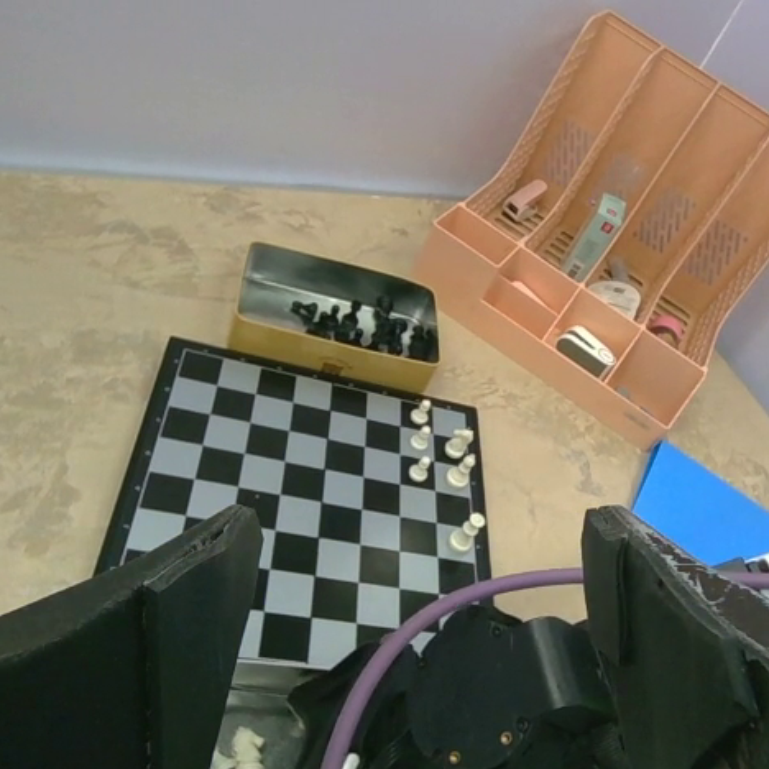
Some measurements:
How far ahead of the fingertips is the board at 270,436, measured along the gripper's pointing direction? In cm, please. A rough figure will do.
28 centimetres
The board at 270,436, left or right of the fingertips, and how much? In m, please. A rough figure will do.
0.15 metres to the left
